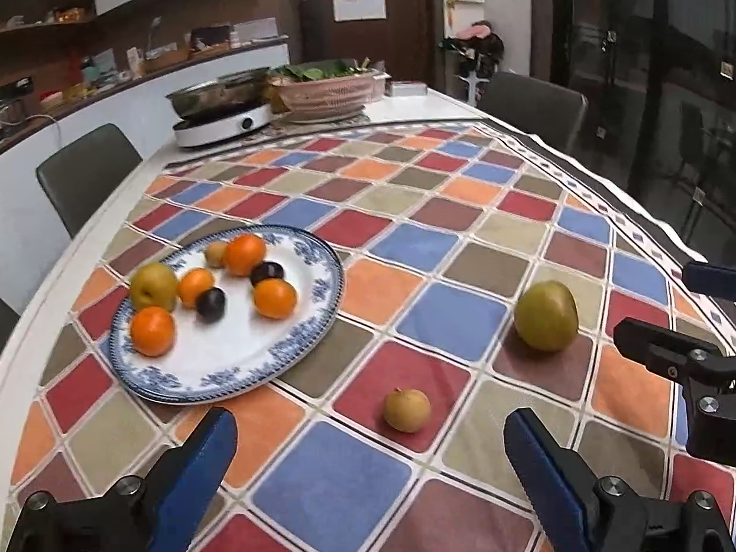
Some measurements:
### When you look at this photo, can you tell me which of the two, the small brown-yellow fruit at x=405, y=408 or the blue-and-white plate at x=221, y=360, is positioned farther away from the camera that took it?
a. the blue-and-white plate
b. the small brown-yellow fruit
a

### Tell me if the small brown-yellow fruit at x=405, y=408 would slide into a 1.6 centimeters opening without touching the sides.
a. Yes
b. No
b

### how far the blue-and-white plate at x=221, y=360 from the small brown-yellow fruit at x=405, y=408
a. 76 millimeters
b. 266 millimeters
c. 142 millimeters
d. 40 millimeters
c

